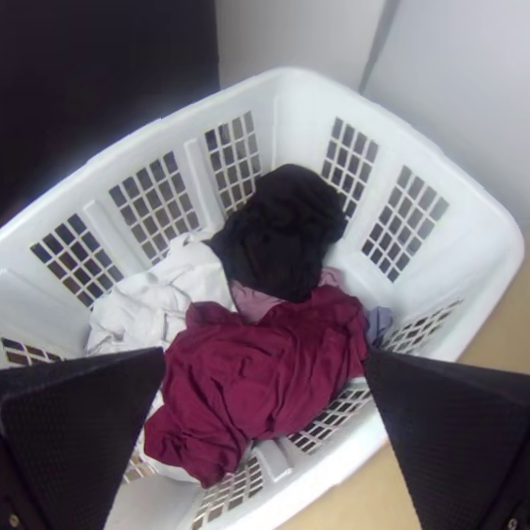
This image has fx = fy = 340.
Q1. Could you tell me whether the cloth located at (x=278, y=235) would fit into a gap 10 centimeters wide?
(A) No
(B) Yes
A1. (A)

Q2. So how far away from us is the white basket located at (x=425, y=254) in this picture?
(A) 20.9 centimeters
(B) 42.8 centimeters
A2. (B)

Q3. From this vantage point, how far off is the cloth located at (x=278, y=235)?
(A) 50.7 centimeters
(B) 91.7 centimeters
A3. (A)

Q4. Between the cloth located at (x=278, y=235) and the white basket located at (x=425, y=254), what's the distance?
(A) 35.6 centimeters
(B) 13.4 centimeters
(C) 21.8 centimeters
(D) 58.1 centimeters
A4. (C)

